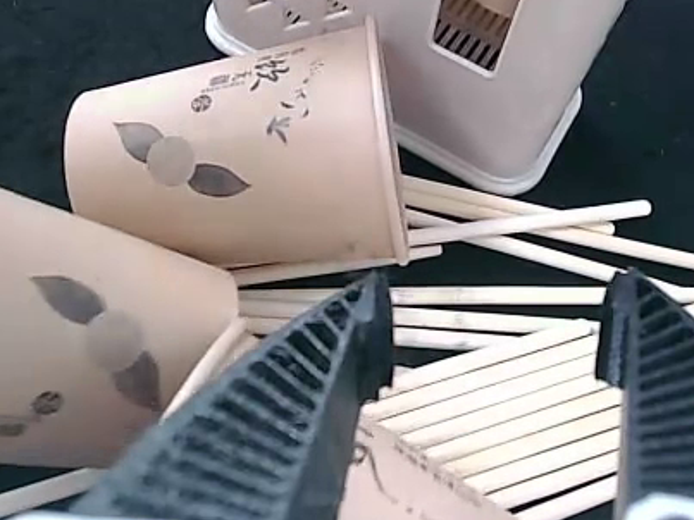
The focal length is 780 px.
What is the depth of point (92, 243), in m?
0.17
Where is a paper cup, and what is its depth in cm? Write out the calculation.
Location: (250, 160)
Opposite edges: (214, 63), (247, 263)
Apparent span = sqrt((247 - 214)**2 + (263 - 63)**2) = 203 px
Actual span ~ 5.5 cm
Distance from the camera = focal length * actual span / apparent span = 780 * 5.5 / 203 = 21.1 cm
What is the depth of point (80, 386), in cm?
16.8
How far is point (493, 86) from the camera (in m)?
0.23
